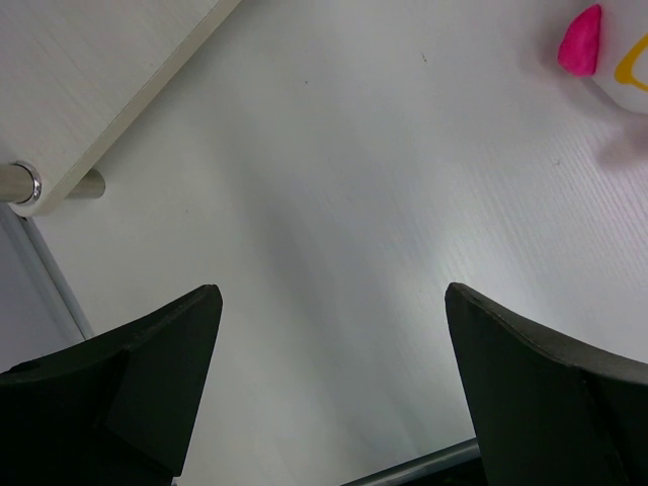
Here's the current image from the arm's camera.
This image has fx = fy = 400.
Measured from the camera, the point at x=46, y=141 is 259 mm away.
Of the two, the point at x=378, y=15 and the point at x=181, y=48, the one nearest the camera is the point at x=181, y=48.
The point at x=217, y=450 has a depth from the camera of 344 mm.
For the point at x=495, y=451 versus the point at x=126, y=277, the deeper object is the point at x=126, y=277.
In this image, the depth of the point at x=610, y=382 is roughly 61 mm.
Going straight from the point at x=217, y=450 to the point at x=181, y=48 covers 318 mm.
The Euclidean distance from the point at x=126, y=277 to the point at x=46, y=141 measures 125 mm.
